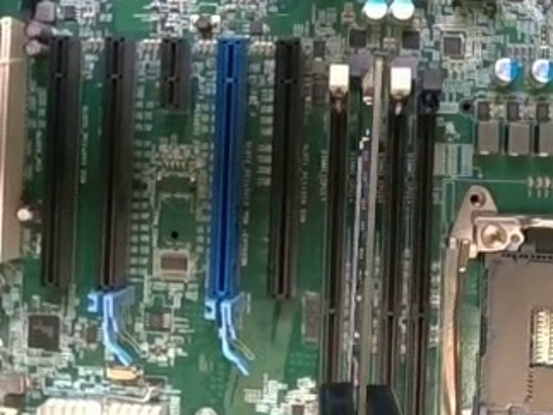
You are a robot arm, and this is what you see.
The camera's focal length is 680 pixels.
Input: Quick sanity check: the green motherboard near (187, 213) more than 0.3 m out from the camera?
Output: No
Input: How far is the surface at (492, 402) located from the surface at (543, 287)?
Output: 0.044 m
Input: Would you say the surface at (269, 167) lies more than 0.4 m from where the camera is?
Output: No
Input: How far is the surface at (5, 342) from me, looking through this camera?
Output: 0.257 m
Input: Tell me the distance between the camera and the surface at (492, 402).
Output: 0.238 m
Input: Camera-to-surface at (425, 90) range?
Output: 0.218 m
